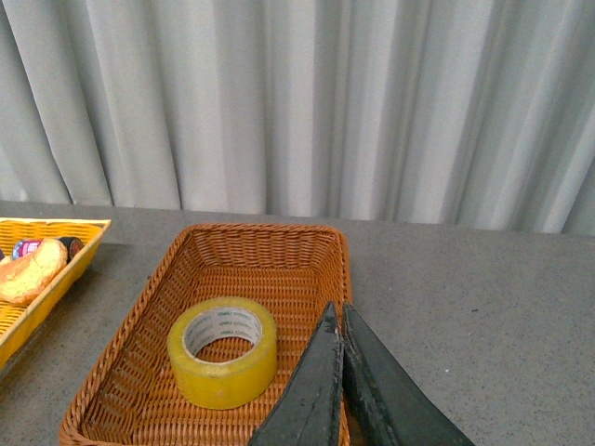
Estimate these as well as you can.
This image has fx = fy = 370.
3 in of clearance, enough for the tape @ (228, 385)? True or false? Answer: false
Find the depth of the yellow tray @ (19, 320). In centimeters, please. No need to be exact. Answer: Approximately 40 cm.
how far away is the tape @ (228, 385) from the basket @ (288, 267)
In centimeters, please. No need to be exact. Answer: 24 cm
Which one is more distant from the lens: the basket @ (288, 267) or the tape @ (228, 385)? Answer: The basket is deeper.
